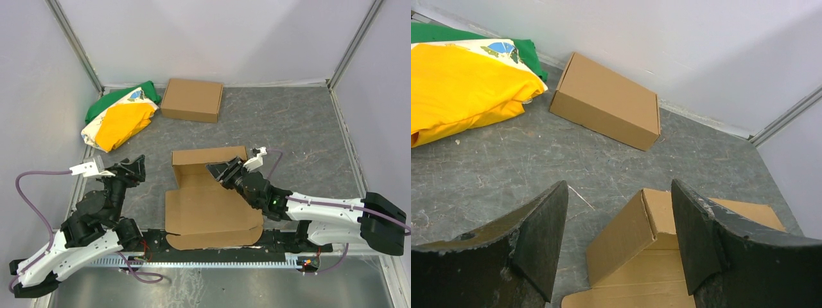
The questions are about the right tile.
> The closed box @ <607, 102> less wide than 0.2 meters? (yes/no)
No
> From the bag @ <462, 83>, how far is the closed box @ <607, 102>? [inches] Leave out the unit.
11.3
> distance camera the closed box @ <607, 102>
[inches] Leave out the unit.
22.9
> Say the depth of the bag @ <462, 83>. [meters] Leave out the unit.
0.422
